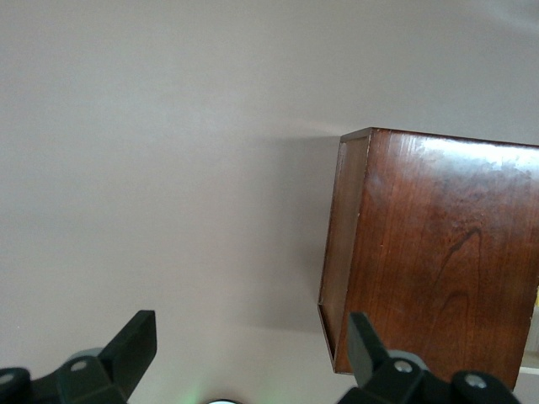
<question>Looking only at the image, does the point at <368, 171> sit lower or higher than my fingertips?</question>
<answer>In the image, the point at <368, 171> appears higher than the fingertips.</answer>
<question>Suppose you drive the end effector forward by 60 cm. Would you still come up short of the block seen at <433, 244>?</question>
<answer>No.</answer>
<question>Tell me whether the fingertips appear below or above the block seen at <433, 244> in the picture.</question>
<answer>In the picture, the fingertips are below the block seen at <433, 244>.</answer>
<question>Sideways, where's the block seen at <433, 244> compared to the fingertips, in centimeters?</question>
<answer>About 22.3 cm to the right.</answer>
